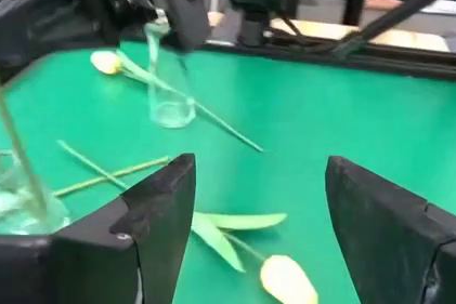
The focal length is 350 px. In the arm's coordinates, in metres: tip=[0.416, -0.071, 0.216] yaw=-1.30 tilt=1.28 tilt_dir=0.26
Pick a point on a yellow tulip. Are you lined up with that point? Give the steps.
Yellow tulip: at (286, 282)
Going straight down, the gripper lands: below the picture
Offset right in the picture ≈ 0.048 m
Offset up in the picture ≈ 0.074 m
Picture right, in the arm's axes = (cos(yaw), sin(yaw)) = (cos(-1.30), sin(-1.30)) = (0.267, -0.964)
Picture up, in the arm's axes = (-sin(yaw), cos(yaw)) = (0.964, 0.267)
Move = offset right · picture right + offset up · picture up = 0.048 · (0.267, -0.964) + 0.074 · (0.964, 0.267) = (0.084, -0.027) m
New position = tip + move = (0.416, -0.071) + (0.084, -0.027) = (0.500, -0.098) m
Length of the move = √(0.084² + (-0.027)²) = 0.088 m
Lined up (within 0.02 m)? 0.088 ≥ 0.02, so no
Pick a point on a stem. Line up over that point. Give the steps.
Stem: at (233, 238)
Going straight down, the gripper lands: below the picture
Offset right in the picture ≈ 0.005 m
Offset up in the picture ≈ 0.125 m
Picture right, in the arm's axes = (cos(yaw), sin(yaw)) = (cos(-1.30), sin(-1.30)) = (0.267, -0.964)
Picture up, in the arm's axes = (-sin(yaw), cos(yaw)) = (0.964, 0.267)
Move = offset right · picture right + offset up · picture up = 0.005 · (0.267, -0.964) + 0.125 · (0.964, 0.267) = (0.122, 0.029) m
New position = tip + move = (0.416, -0.071) + (0.122, 0.029) = (0.538, -0.042) m
Length of the move = √(0.122² + 0.029²) = 0.125 m
Lined up before moving (within 0.02 m)? 0.125 ≥ 0.02, so no
